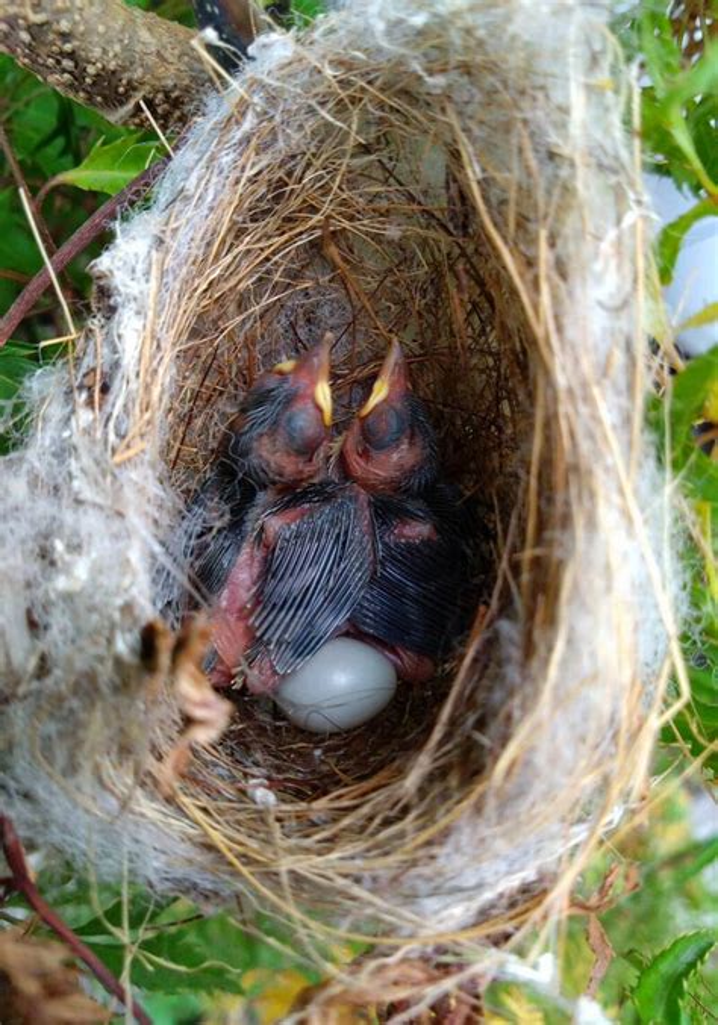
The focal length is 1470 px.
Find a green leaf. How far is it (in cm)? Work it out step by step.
Position in the image: (111, 165)
Edge pixels: (58, 183), (158, 147)
Size in pixels = √((158 - 58)² + (183 - 147)²) = 106 px
Real size ≈ 1.4 cm
Depth = focal length · real size / size in pixels = 1470 · 1.4 / 106 = 19.4 cm
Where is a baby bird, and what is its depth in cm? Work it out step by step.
Position in the image: (280, 530)
Edge pixels: (265, 691), (296, 361)
Size in pixels = √((296 - 265)² + (691 - 361)²) = 331 px
Real size ≈ 4.3 cm
Depth = focal length · real size / size in pixels = 1470 · 4.3 / 331 = 19.1 cm
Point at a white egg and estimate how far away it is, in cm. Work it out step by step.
Position in the image: (338, 688)
Edge pixels: (282, 709), (393, 666)
Size in pixels = √((393 - 282)² + (709 - 666)²) = 119 px
Real size ≈ 1.5 cm
Depth = focal length · real size / size in pixels = 1470 · 1.5 / 119 = 18.5 cm
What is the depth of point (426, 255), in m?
0.204
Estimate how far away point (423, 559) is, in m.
0.195
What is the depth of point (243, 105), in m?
0.183
